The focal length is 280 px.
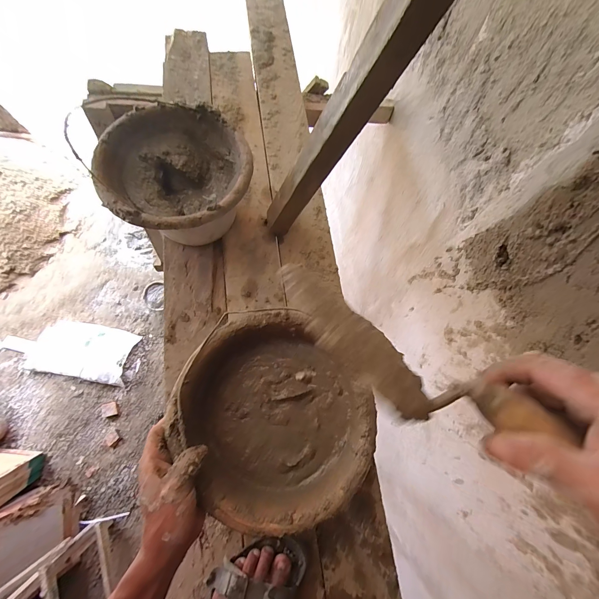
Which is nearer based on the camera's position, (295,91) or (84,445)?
(295,91)

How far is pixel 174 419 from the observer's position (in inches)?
12.67

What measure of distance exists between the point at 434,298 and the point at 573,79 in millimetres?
491

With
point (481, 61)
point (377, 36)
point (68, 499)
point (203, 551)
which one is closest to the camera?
point (377, 36)

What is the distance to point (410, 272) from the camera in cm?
89.4

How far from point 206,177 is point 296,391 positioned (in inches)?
16.65

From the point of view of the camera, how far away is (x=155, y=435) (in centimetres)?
31.7

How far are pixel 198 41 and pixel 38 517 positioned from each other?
2.72 m

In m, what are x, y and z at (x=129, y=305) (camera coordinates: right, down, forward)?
(-1.508, 0.050, 2.498)

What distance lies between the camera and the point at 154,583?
0.877 feet

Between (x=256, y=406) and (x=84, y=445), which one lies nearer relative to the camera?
(x=256, y=406)

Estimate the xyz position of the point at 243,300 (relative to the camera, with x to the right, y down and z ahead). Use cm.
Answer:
(-11.2, 0.1, 56.0)

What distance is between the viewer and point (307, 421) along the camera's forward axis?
38.9 cm

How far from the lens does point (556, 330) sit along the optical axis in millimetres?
453

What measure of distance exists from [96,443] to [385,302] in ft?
7.78

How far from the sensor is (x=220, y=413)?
388mm

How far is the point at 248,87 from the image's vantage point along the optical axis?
0.73 metres

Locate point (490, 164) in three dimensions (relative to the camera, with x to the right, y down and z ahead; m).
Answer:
(0.371, -0.263, 0.548)

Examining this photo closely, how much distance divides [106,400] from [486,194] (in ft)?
8.82

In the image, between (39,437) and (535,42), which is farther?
(39,437)

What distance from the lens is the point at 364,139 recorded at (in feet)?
3.72

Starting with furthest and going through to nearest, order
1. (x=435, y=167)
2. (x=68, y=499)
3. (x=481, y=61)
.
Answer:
1. (x=68, y=499)
2. (x=435, y=167)
3. (x=481, y=61)

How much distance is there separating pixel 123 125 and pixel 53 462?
8.383 feet
